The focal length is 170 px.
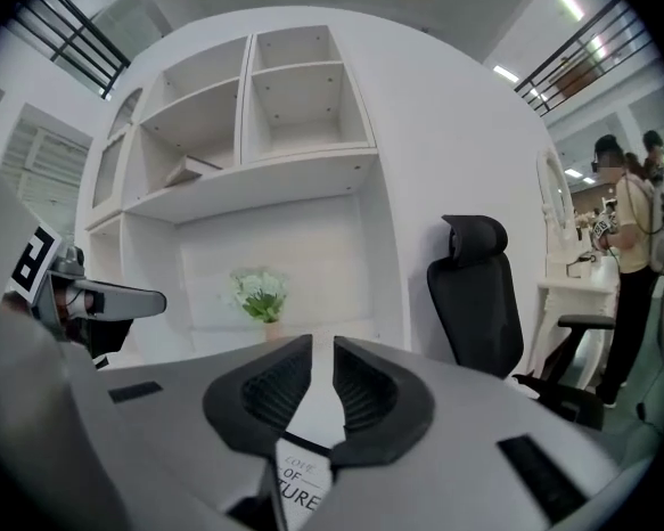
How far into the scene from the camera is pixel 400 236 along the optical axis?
0.32 meters

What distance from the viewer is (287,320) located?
560 mm

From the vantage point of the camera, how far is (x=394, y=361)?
0.245 feet

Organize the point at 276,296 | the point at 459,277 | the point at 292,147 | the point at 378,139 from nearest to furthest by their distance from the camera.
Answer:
the point at 378,139 → the point at 276,296 → the point at 459,277 → the point at 292,147

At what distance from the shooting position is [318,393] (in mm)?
541

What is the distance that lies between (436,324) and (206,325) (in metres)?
0.87

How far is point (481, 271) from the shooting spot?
1.665ft

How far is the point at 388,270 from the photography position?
37.8cm

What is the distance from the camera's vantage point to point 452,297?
0.44 meters

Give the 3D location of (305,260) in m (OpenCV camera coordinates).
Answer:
(-0.086, -0.017, 0.560)

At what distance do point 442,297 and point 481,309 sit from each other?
8.55 inches

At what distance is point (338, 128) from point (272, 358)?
72.2 centimetres

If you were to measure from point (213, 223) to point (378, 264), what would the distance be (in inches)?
22.86

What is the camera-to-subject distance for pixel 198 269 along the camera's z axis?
54.1cm

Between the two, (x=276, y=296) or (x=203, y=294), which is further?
(x=203, y=294)

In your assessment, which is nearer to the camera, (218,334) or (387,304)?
(387,304)

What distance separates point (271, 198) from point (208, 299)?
432 millimetres

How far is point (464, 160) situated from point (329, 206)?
646 millimetres

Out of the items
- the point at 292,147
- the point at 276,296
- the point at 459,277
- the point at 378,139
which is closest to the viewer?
the point at 378,139

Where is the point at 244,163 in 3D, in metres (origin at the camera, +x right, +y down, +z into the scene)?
(-0.181, -0.211, 0.297)

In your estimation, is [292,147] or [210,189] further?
[292,147]

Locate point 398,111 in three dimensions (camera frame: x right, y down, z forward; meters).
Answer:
(0.288, -0.646, 0.546)

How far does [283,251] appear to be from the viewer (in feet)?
1.82
